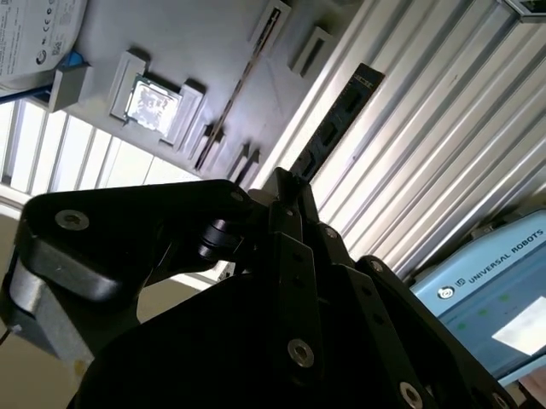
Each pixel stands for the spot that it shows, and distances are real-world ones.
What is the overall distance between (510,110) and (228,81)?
0.242 meters

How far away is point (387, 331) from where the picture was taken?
78mm

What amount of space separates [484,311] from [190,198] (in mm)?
386

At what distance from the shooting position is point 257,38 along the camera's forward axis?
251 mm

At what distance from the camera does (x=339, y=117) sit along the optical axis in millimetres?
137

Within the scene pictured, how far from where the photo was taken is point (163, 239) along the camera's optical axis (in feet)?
0.293

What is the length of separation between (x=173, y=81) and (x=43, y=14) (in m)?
0.091

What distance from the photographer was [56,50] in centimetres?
23.0

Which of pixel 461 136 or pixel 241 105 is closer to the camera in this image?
pixel 241 105

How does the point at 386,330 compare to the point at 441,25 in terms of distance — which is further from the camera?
the point at 441,25

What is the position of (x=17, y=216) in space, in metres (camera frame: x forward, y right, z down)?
(0.336, -0.256, 0.012)

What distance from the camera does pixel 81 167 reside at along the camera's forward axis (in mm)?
309

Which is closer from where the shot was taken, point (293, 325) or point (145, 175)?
point (293, 325)

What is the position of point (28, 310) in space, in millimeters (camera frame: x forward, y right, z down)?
(75, -55, 24)

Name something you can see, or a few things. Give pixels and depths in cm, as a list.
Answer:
- ram (341, 115): 13.7 cm

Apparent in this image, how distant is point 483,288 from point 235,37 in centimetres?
33.7

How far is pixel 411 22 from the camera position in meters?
0.254

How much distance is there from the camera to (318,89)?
278 mm
